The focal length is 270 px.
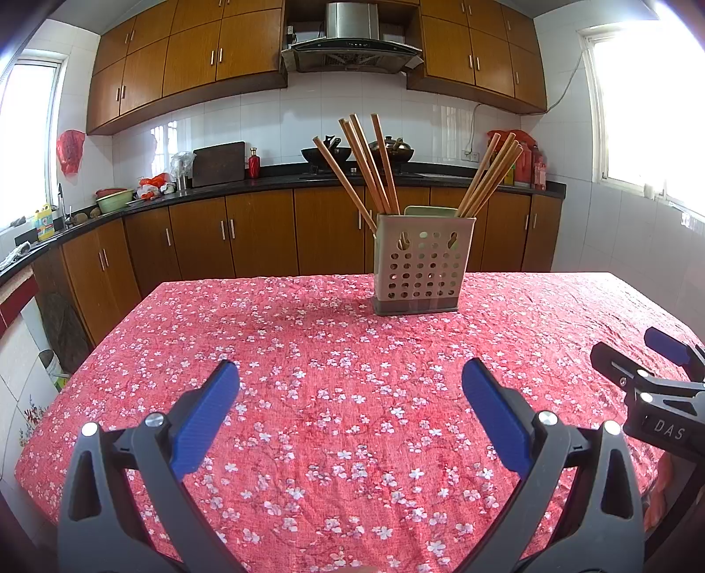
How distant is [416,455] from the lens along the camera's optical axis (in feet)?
0.589

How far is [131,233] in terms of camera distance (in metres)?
1.249

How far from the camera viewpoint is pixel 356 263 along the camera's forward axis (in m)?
1.532

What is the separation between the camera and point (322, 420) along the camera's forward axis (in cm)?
21.6

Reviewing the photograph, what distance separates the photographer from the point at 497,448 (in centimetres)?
7.1

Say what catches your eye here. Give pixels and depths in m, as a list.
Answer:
- perforated grey chopstick holder (423, 269): 0.350 m
- red floral tablecloth (353, 419): 0.217 m
- black countertop (273, 181): 1.378 m

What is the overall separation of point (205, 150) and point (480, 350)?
2031 millimetres

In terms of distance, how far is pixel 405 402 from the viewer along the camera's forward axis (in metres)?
0.233

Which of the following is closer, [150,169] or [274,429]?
[274,429]

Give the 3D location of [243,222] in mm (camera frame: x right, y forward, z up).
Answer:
(-578, 1344, 349)

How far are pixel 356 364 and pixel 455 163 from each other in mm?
2070

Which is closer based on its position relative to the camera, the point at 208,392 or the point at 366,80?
the point at 208,392

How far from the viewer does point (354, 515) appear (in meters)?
0.134

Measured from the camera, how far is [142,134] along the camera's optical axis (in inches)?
56.26

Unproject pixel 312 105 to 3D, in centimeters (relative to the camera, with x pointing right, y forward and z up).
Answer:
(-27.5, 158.1, 128.6)

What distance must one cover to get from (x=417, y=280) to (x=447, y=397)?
6.64 inches

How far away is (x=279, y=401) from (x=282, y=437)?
0.042 meters
